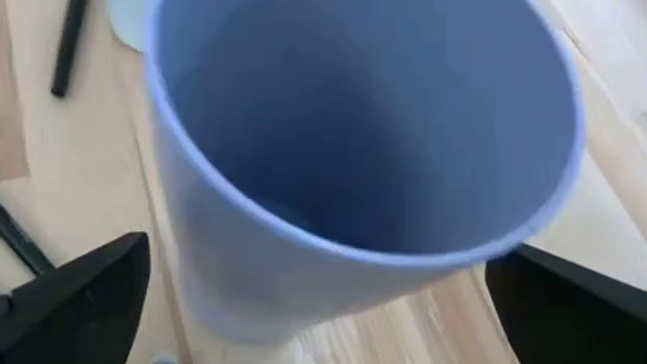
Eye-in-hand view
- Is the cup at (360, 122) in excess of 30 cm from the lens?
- No
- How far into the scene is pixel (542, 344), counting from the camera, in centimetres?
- 9.3 cm
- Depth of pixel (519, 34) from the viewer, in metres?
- 0.100 m
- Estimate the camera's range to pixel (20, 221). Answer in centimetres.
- 17.7 cm
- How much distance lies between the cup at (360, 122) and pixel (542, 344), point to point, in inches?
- 2.7 in
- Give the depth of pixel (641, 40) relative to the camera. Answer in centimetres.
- 32.8 cm
